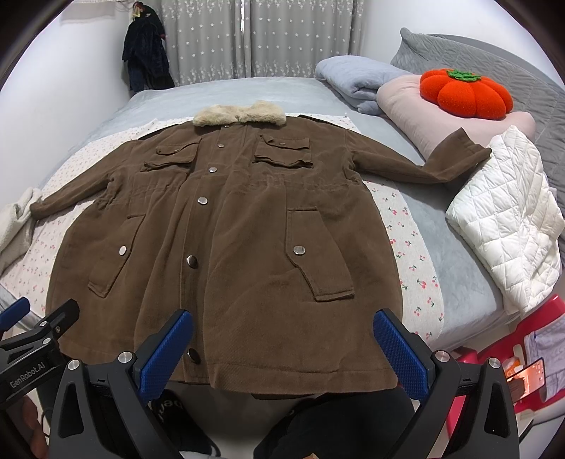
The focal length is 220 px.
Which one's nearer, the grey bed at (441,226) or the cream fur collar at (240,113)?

The grey bed

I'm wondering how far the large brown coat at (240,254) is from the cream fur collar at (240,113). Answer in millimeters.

481 mm

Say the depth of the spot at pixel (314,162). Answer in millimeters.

413 mm

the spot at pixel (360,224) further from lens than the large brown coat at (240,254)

Yes

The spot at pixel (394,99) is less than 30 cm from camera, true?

No

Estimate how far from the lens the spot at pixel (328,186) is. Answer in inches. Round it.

14 in

